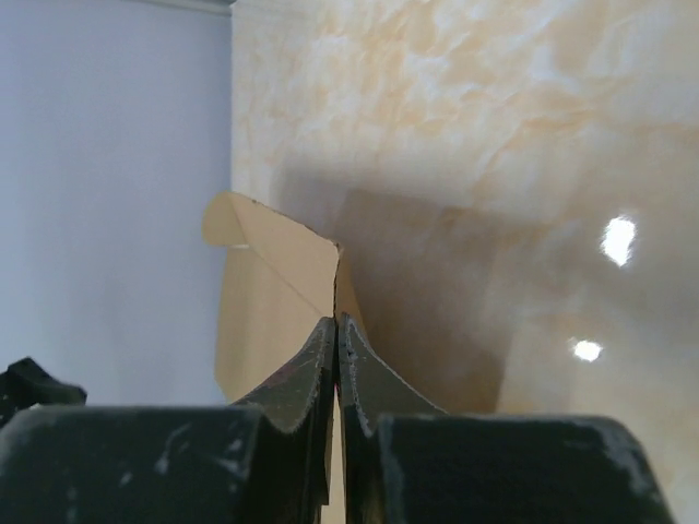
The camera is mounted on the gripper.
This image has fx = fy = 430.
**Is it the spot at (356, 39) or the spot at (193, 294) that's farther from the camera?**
The spot at (193, 294)

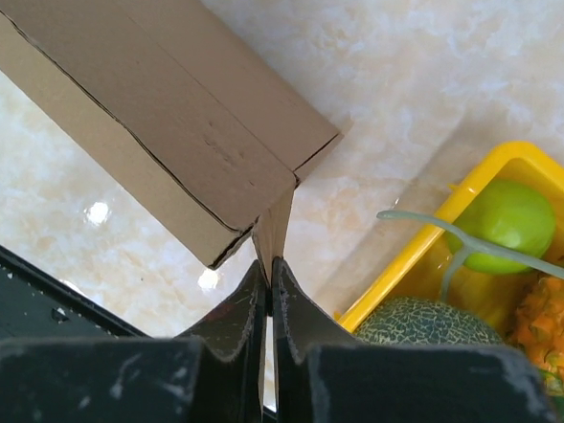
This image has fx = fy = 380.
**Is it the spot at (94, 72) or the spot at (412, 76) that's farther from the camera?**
The spot at (412, 76)

